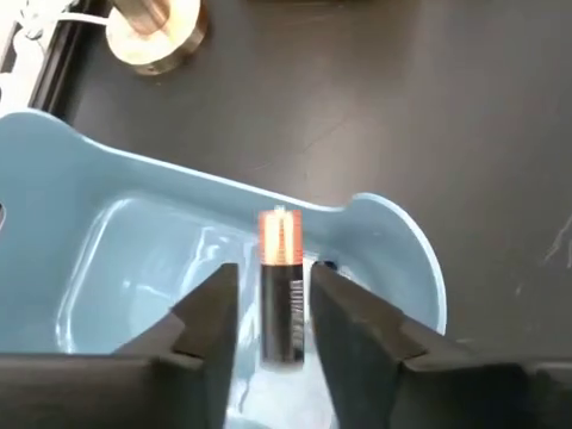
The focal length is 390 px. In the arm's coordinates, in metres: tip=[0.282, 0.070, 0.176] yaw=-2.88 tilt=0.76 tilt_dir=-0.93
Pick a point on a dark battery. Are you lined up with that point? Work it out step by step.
Dark battery: pixel (280, 312)
Spot straight below the gripper: (275, 285)
Error right in the image: about 0.002 m
Error up in the image: about -0.008 m
Image right, in the arm's axes = (cos(yaw), sin(yaw)) = (cos(-2.88), sin(-2.88)) = (-0.966, -0.259)
Image up, in the arm's axes = (-sin(yaw), cos(yaw)) = (0.259, -0.966)
Move = error right * image right + error up * image up = 0.002 * (-0.966, -0.259) + (-0.008) * (0.259, -0.966) = (-0.004, 0.007) m
Target = tip + move = (0.282, 0.070) + (-0.004, 0.007) = (0.278, 0.077) m
Length of the move = sqrt((-0.004)^2 + 0.007^2) = 0.008 m
Lined up (within 0.02 m)? 0.008 < 0.02, so yes
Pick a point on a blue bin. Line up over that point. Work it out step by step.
Blue bin: pixel (129, 262)
Spot straight below the gripper: (275, 285)
Error right in the image: about -0.173 m
Error up in the image: about 0.059 m
Image right, in the arm's axes = (cos(yaw), sin(yaw)) = (cos(-2.88), sin(-2.88)) = (-0.966, -0.259)
Image up, in the arm's axes = (-sin(yaw), cos(yaw)) = (0.259, -0.966)
Move = error right * image right + error up * image up = -0.173 * (-0.966, -0.259) + 0.059 * (0.259, -0.966) = (0.182, -0.012) m
Target = tip + move = (0.282, 0.070) + (0.182, -0.012) = (0.464, 0.058) m
Length of the move = sqrt(0.182^2 + (-0.012)^2) = 0.182 m
Already lined up (within 0.02 m)? 0.182 >= 0.02, so no
